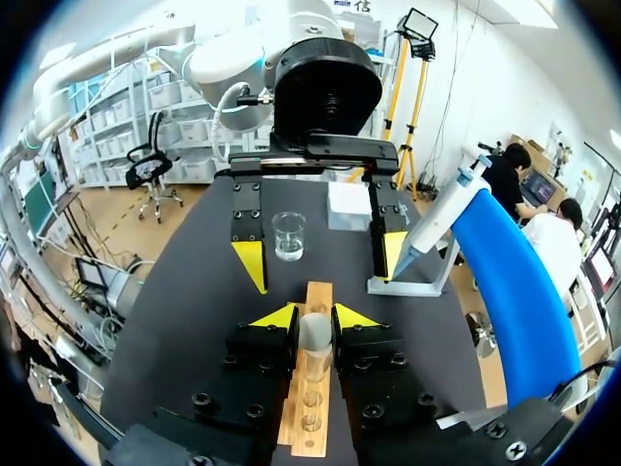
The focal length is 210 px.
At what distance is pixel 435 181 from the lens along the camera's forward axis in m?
2.340

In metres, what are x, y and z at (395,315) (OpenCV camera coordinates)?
(0.156, 0.153, 0.347)

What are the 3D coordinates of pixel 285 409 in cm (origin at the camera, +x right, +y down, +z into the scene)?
(-3.6, 24.0, 21.0)

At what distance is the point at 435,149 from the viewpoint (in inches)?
80.79

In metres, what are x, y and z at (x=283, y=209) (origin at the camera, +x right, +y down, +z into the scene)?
(-0.074, -0.064, 0.572)

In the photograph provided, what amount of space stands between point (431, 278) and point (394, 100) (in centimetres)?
146.1

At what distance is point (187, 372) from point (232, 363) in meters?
0.296

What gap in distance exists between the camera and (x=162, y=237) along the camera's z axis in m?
1.475

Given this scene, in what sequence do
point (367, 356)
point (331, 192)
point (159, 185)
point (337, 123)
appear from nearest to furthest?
1. point (367, 356)
2. point (337, 123)
3. point (331, 192)
4. point (159, 185)

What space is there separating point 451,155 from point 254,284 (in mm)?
2736

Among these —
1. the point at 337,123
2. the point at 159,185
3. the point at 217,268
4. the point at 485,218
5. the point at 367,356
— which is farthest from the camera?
the point at 159,185

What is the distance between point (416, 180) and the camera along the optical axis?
2.352 m

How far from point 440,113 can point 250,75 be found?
8.045 feet

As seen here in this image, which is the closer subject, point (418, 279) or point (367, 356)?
point (367, 356)

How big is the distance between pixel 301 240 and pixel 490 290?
1.114ft

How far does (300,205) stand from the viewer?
0.590 m

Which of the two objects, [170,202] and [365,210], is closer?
[365,210]

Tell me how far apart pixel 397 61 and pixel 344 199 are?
1463 mm

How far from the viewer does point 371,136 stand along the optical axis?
197.5 cm

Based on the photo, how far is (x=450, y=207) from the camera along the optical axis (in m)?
0.202

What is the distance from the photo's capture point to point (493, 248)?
14.8cm

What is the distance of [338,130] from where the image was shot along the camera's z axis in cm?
14.8

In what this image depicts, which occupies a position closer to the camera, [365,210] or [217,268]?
[217,268]
